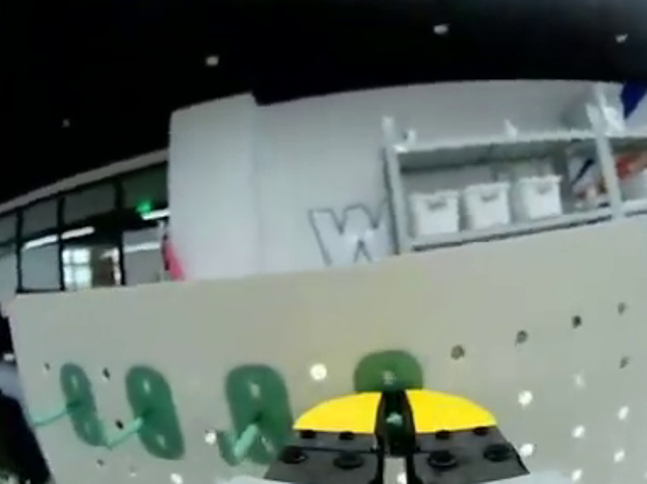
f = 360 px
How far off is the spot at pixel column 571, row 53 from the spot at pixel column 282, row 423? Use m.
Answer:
Around 3.197 meters
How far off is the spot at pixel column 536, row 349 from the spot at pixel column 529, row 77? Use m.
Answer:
Around 3.237 meters
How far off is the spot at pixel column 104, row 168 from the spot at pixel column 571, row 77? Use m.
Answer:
Around 4.851 meters
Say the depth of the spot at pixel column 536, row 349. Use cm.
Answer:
Around 11.6 centimeters
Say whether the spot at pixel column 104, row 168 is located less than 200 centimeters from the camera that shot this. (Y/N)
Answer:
N
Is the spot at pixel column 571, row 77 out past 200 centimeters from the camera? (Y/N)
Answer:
Y
